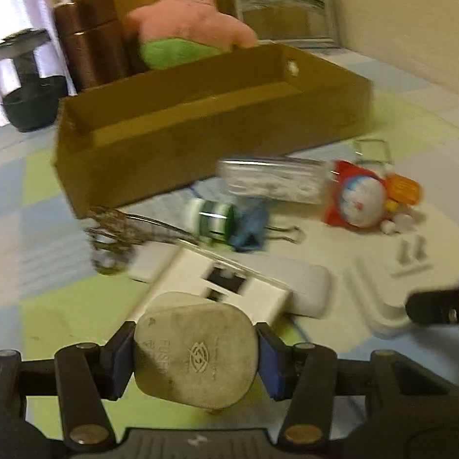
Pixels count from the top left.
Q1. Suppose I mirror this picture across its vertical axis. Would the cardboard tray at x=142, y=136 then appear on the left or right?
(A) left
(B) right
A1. (B) right

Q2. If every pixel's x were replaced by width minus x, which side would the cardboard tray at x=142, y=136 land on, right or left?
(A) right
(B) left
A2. (A) right

